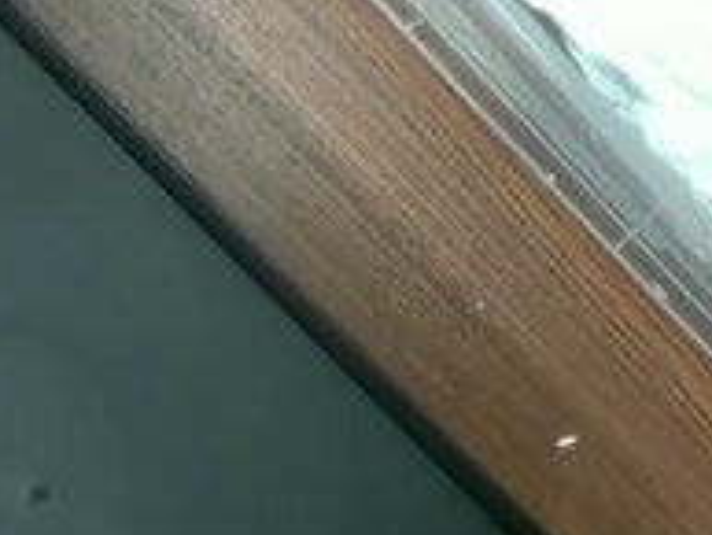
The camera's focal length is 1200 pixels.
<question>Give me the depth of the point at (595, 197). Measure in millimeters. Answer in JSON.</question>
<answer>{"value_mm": 344}</answer>
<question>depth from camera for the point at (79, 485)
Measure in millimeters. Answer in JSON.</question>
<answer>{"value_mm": 348}</answer>
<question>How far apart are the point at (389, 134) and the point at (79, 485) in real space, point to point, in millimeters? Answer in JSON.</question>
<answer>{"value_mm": 130}</answer>
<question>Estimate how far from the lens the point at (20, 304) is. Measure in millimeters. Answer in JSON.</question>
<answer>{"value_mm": 352}</answer>
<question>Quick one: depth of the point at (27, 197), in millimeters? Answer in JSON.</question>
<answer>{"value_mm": 353}</answer>
